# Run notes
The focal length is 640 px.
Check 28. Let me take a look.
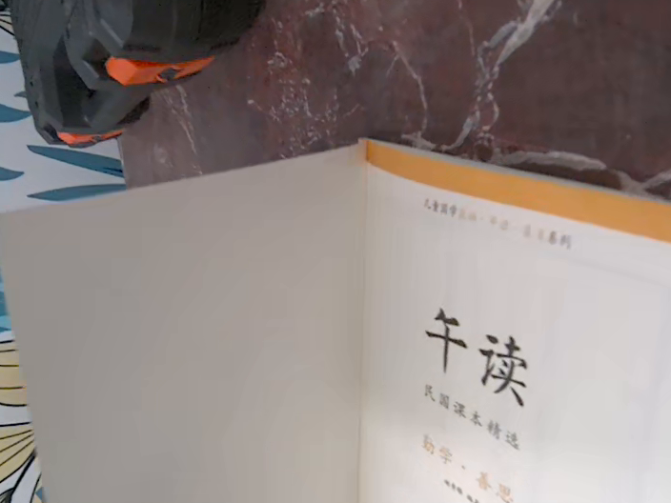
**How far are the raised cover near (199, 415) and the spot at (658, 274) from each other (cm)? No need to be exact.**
About 14 cm.

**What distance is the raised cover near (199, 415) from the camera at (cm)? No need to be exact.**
About 21 cm.

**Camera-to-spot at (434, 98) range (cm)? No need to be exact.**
About 24 cm.

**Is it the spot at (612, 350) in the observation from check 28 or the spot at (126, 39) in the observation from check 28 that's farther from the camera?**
The spot at (126, 39) in the observation from check 28.

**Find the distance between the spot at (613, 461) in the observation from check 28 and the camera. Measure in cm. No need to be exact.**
About 19 cm.

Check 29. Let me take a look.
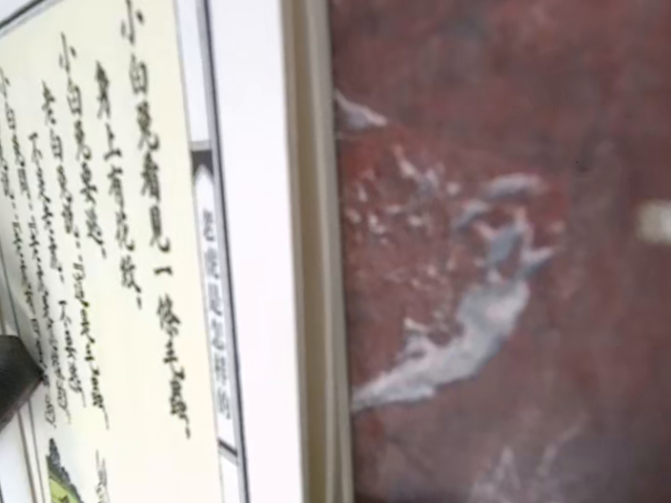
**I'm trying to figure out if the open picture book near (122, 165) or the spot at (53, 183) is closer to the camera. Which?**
The open picture book near (122, 165).

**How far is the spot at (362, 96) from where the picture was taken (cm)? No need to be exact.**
About 8 cm.

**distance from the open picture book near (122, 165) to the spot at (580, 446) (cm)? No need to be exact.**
About 9 cm.

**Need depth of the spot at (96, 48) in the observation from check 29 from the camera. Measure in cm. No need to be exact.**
About 12 cm.

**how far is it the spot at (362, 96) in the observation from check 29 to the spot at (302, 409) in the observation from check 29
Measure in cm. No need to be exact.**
About 4 cm.

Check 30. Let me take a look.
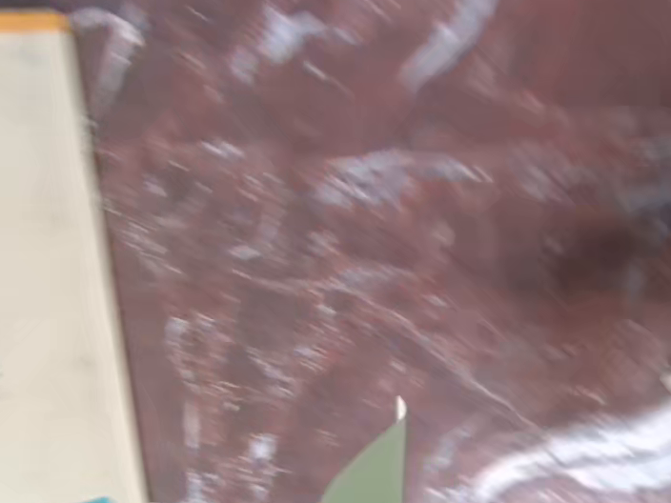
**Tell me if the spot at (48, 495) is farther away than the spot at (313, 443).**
Yes.

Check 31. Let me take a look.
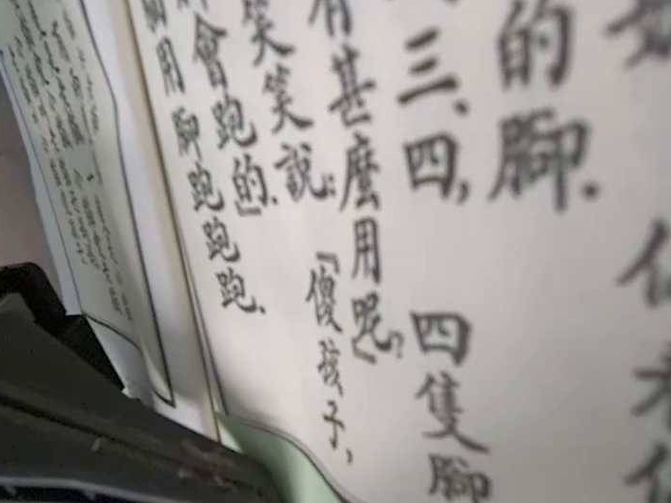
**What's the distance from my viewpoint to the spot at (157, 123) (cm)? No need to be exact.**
About 12 cm.

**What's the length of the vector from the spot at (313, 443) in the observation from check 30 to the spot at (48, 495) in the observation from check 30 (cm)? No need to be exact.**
About 14 cm.

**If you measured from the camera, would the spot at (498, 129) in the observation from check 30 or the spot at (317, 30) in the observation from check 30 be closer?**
The spot at (498, 129) in the observation from check 30.

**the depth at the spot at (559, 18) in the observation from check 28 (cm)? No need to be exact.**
About 19 cm.

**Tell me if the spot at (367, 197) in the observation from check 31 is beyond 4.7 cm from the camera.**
Yes.

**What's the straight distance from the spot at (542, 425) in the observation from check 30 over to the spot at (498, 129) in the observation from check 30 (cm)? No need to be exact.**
About 8 cm.

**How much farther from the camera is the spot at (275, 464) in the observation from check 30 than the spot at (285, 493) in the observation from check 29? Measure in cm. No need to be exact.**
15 cm.

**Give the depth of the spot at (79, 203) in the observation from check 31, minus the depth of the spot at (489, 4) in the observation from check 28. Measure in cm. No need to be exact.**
-4 cm.

